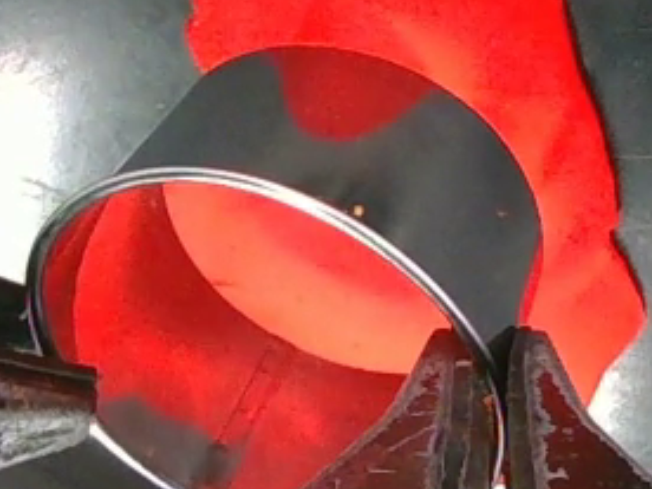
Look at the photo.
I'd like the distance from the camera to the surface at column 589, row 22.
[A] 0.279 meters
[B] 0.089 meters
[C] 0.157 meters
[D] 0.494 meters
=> C
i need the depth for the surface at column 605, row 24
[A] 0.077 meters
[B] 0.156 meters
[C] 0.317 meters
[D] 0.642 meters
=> B
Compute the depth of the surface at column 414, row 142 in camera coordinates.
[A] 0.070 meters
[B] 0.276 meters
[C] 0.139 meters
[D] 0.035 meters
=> C
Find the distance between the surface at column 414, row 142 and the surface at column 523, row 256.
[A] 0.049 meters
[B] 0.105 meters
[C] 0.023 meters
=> C
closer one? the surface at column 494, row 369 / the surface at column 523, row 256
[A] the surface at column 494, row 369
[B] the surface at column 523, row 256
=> A
